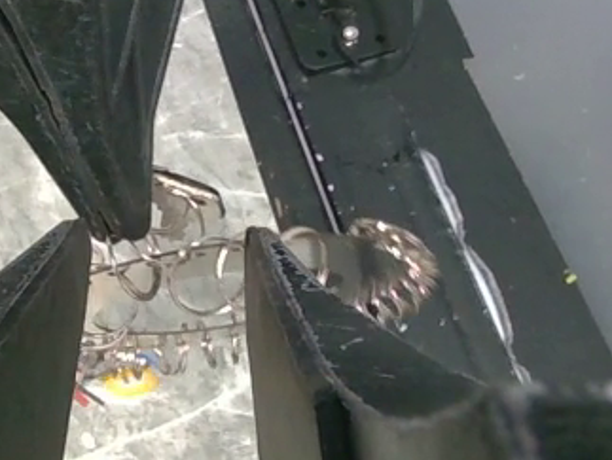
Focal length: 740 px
What is the depth value of the surface at column 57, row 142?
Answer:
0.152 m
What is the depth value of the surface at column 588, row 169?
Answer:
0.479 m
What is the depth value of the surface at column 423, row 381?
Answer:
0.080 m
What is the depth value of the surface at column 527, row 247?
Answer:
0.457 m
What is the depth value of the surface at column 491, row 432?
Answer:
0.037 m
